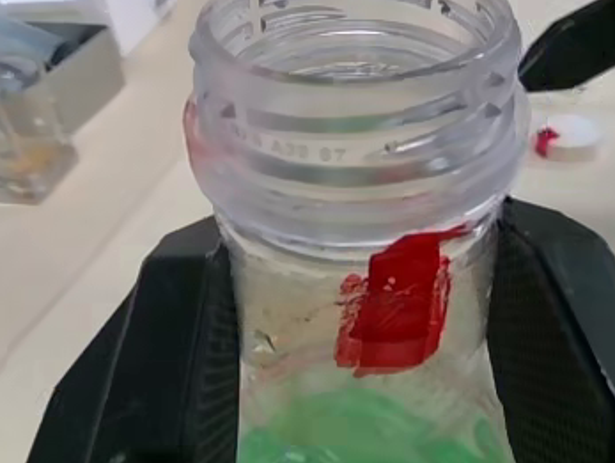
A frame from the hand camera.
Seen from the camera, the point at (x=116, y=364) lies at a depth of 6.6 centimetres.
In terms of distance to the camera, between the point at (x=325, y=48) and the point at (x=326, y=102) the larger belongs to the point at (x=325, y=48).
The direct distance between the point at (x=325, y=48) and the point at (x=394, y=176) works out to 2.5 centimetres.
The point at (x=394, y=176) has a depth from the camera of 6.8 centimetres.
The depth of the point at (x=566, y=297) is 7.0 centimetres.
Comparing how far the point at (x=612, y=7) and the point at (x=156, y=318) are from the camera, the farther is the point at (x=612, y=7).
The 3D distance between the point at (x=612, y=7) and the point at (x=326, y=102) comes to 23.2 centimetres.
